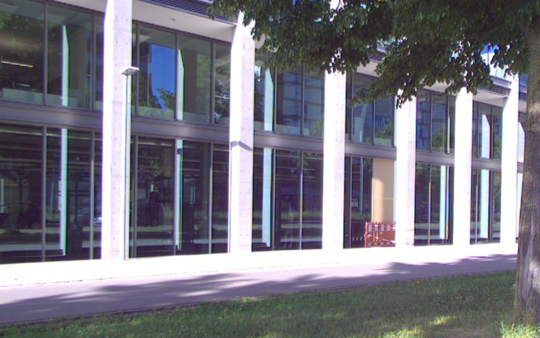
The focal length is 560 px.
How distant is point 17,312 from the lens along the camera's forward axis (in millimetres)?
7747

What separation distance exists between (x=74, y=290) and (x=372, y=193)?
590 inches

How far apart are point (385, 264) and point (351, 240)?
25.5ft

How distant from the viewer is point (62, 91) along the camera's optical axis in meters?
17.6

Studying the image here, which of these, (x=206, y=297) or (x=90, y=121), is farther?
(x=90, y=121)

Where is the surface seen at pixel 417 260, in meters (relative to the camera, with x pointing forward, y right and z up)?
(15.04, 4.07, -2.43)

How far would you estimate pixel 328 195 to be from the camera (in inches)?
740

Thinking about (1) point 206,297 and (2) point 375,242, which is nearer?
(1) point 206,297

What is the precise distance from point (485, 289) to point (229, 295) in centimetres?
448

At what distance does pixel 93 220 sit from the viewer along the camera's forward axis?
16.0 metres

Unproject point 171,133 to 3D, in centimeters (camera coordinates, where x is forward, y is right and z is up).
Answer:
(1740, -293, 100)

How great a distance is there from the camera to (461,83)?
26.4 ft

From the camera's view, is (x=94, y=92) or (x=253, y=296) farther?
(x=94, y=92)

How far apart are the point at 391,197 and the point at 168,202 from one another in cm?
1012

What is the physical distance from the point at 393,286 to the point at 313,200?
9.90 metres

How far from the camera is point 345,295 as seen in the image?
9.64m

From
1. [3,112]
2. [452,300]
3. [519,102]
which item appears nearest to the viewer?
[452,300]

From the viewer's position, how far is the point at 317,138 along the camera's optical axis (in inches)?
813

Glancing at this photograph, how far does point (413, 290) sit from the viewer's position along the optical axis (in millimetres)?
9736

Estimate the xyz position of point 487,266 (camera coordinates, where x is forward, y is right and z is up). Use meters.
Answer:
(14.25, 5.76, -2.46)

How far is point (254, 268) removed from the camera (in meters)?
12.7

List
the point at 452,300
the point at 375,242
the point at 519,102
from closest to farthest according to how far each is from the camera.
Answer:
1. the point at 452,300
2. the point at 375,242
3. the point at 519,102

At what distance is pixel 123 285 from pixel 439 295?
5.55m
